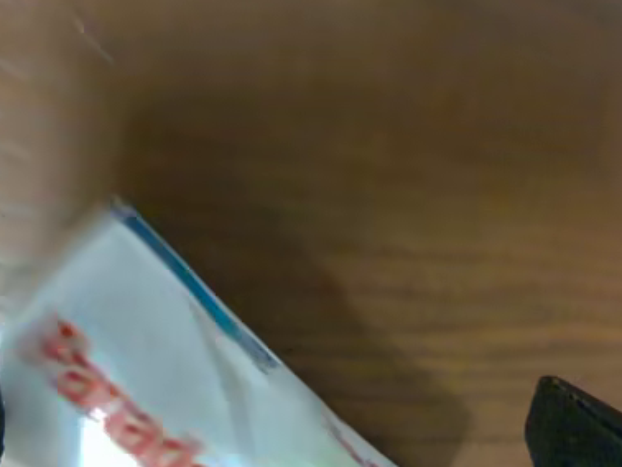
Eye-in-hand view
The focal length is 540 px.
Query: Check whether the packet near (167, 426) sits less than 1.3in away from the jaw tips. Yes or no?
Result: Yes
